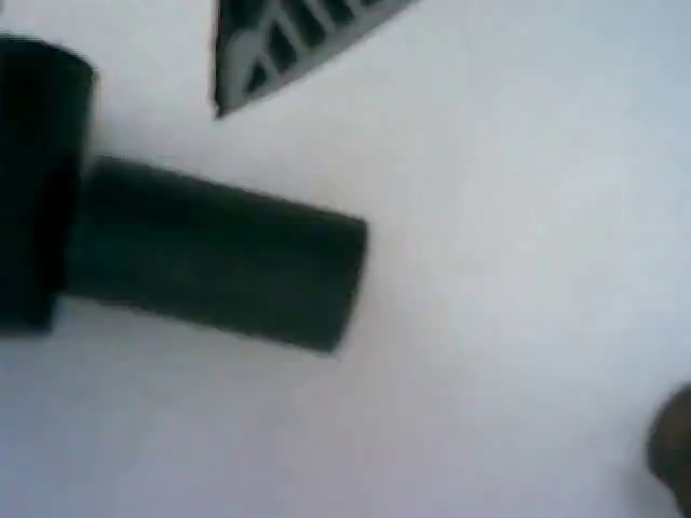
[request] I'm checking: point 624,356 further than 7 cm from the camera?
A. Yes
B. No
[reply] A.
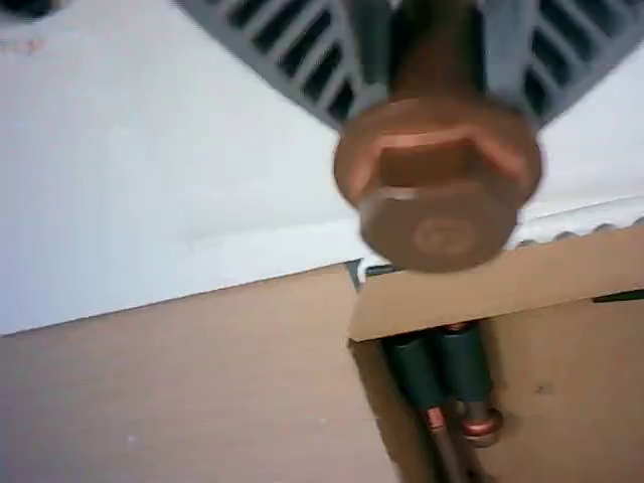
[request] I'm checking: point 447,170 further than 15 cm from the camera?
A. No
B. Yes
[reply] A.
